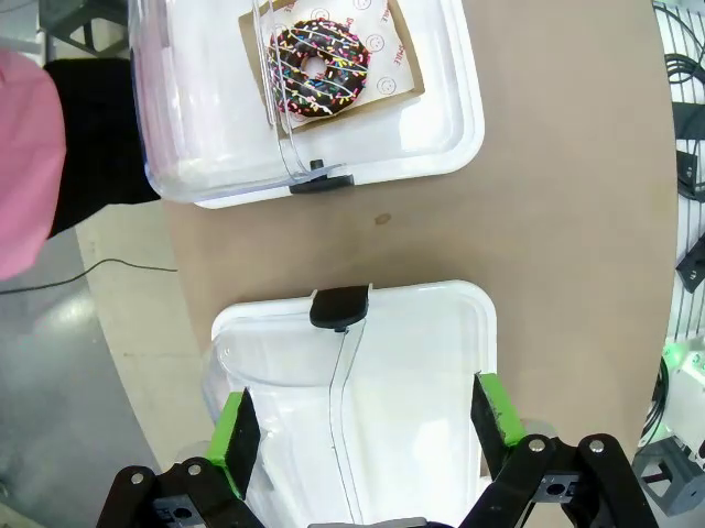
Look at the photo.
### camera to the surface at (535, 216) distance pls
Answer in a sentence.
The depth at the surface at (535, 216) is 37.7 cm.

### camera to the surface at (317, 455) distance pls
Answer in a sentence.
The depth at the surface at (317, 455) is 48.2 cm.

### camera to the surface at (331, 352) distance pls
Answer in a sentence.
The depth at the surface at (331, 352) is 43.5 cm.

